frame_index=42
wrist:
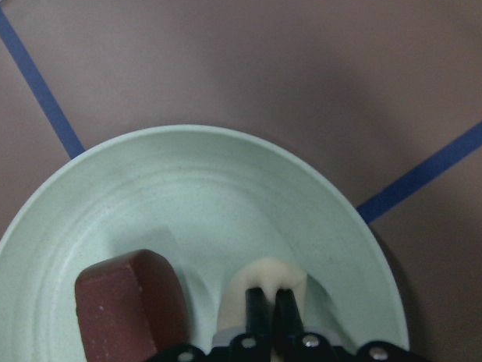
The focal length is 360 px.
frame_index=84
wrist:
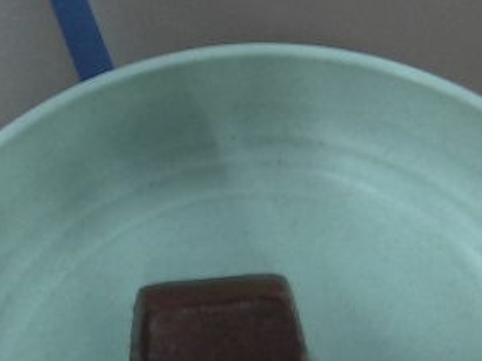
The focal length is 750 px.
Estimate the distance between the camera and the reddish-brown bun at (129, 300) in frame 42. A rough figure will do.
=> 14 centimetres.
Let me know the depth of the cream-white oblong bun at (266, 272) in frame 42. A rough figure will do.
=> 16 centimetres.
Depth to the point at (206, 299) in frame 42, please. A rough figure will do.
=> 18 centimetres.
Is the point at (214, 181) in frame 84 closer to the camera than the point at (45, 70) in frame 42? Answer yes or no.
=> Yes.
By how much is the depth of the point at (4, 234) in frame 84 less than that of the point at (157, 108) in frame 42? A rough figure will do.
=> 3 centimetres.
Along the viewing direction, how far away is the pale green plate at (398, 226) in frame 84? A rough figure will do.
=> 19 centimetres.
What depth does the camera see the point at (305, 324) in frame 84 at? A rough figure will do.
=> 19 centimetres.
